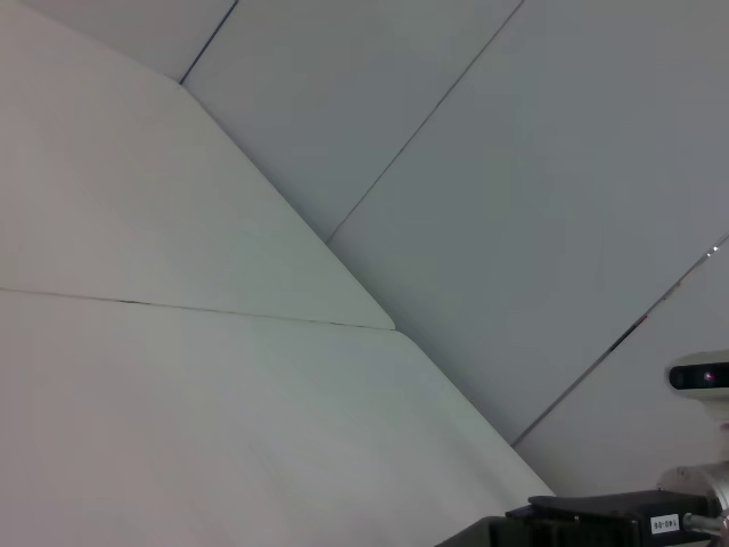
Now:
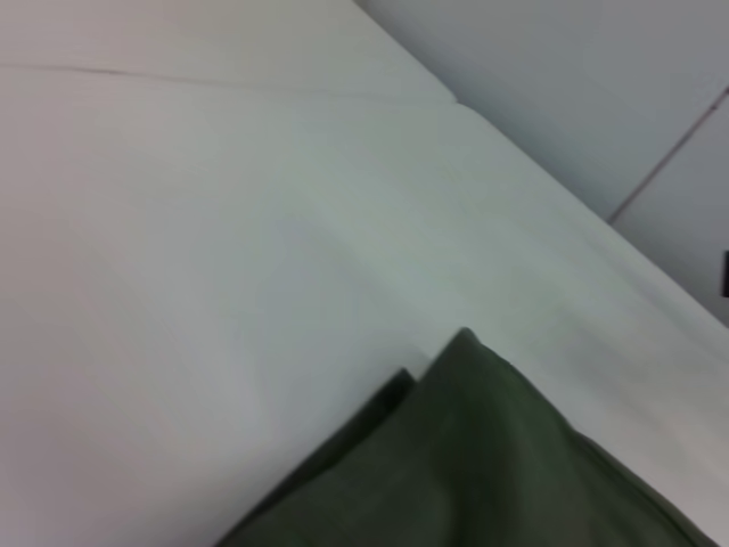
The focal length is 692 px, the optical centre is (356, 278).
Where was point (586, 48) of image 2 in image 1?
[499, 300]
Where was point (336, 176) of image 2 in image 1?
[292, 392]
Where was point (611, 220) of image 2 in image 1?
[515, 444]
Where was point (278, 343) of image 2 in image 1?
[238, 529]
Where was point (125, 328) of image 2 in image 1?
[134, 508]
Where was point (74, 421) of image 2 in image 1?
out of view
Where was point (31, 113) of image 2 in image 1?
[78, 334]
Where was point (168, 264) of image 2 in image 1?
[164, 460]
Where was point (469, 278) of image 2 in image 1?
[389, 487]
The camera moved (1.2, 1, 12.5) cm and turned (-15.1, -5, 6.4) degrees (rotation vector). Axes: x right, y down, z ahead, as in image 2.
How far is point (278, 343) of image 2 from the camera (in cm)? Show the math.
In image 1: (238, 529)
Lens distortion: small
Corrected for the turn = (238, 529) rotated by (15.1, 5, -6.4) degrees = (322, 343)
Parallax in x = 322 - 278 = 44 px
Pixels from centre = 322 - 356 = -34 px
Depth = (focal length * move right - pixels from centre * move ahead) / parallax = (692 * 1.2 - (-34) * 12.5) / 44 = (830.4 - (-425)) / 44 = 1255.4 / 44 = 28.5 cm
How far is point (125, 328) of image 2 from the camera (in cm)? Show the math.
In image 1: (134, 508)
Lens distortion: small
Corrected for the turn = (134, 508) rotated by (15.1, 5, -6.4) degrees = (224, 333)
Parallax in x = 224 - 125 = 99 px
Pixels from centre = 224 - 356 = -132 px
Depth = (focal length * move right - pixels from centre * move ahead) / parallax = (692 * 1.2 - (-132) * 12.5) / 99 = (830.4 - (-1650)) / 99 = 2480.4 / 99 = 25.1 cm
